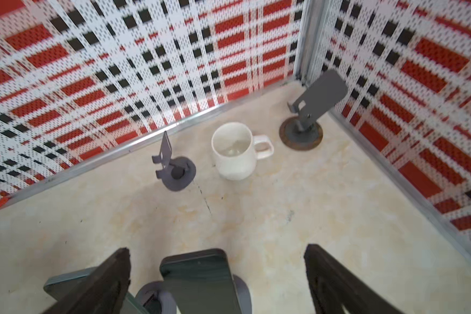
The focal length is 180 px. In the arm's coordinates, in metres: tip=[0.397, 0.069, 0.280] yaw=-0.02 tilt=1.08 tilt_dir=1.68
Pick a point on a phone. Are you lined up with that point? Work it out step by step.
Phone: pixel (197, 279)
Where the gripper would land if lowered straight down: (251, 280)
Gap right in the picture: about -0.047 m
Gap up in the picture: about -0.003 m
Picture right, in the arm's axes = (cos(yaw), sin(yaw)) = (cos(-0.02), sin(-0.02)) = (1.000, -0.020)
Picture up, in the arm's axes = (-sin(yaw), cos(yaw)) = (0.020, 1.000)
Move = gap right * picture right + gap up * picture up = -0.047 * (1.000, -0.020) + (-0.003) * (0.020, 1.000) = (-0.047, -0.002) m
Target = tip + move = (0.397, 0.069) + (-0.047, -0.002) = (0.350, 0.067) m
Length of the move = sqrt((-0.047)^2 + (-0.002)^2) = 0.047 m
Lined up (within 0.02 m)? 0.047 >= 0.02, so no
